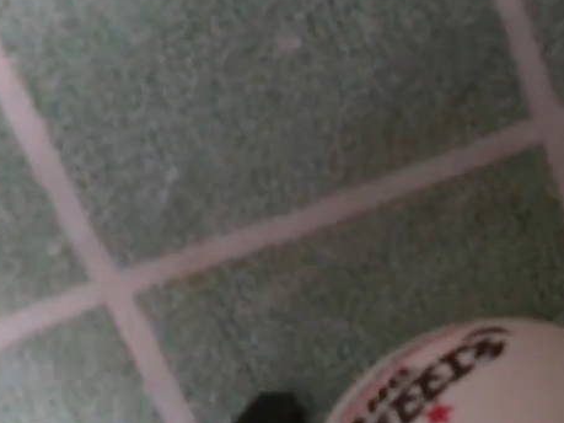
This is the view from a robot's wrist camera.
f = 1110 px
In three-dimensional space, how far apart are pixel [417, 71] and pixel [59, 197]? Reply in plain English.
Roughly 1.4 inches.
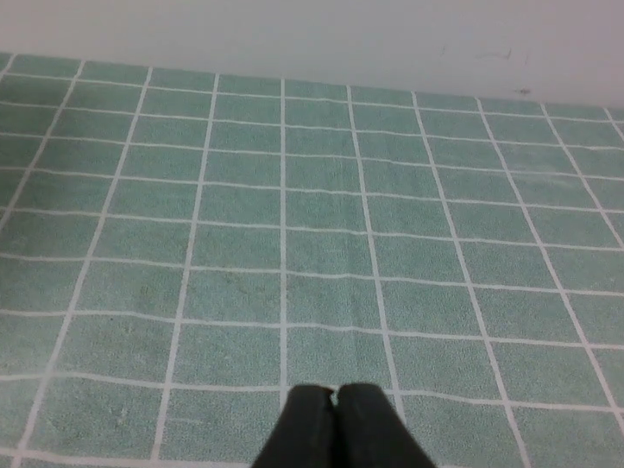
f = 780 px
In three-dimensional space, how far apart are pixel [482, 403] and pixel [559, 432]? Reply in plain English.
Roughly 1.3 inches.
